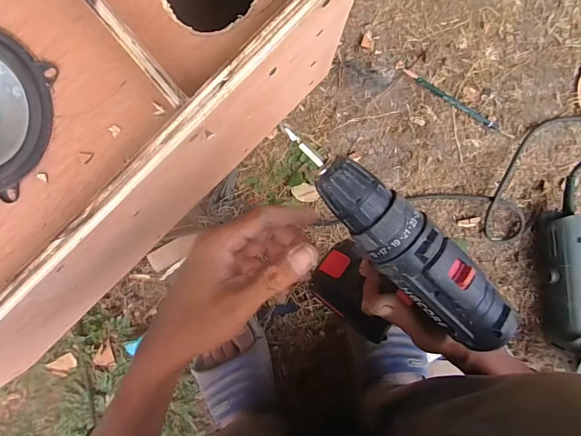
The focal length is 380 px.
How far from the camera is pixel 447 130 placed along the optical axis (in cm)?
54.7

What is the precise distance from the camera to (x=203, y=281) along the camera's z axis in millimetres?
268

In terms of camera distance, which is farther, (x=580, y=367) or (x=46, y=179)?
(x=580, y=367)

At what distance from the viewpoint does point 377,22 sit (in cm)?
53.5

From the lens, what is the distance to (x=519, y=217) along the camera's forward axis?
570mm

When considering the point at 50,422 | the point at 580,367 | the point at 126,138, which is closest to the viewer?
the point at 126,138

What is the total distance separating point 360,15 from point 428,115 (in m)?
0.172

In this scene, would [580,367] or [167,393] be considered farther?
[580,367]

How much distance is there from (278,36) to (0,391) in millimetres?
671

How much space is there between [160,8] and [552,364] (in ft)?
2.343

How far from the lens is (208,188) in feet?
1.701

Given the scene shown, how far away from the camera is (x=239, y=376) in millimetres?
545

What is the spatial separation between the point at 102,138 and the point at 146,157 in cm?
5.6

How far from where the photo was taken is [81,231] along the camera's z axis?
0.873 ft

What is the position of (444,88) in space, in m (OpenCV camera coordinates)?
(0.223, -0.187, 0.544)

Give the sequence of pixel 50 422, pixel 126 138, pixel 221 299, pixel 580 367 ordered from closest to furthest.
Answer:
pixel 221 299 → pixel 126 138 → pixel 580 367 → pixel 50 422

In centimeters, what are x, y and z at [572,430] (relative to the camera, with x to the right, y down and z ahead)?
(13.9, 10.5, 18.5)

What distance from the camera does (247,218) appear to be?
295mm

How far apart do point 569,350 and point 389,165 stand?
0.378 m

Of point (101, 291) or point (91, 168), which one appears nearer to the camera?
point (91, 168)

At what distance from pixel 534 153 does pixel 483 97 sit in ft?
0.383

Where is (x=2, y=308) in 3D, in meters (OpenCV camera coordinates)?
(-0.208, 0.065, 0.271)

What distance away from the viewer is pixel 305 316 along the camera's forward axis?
59.1cm
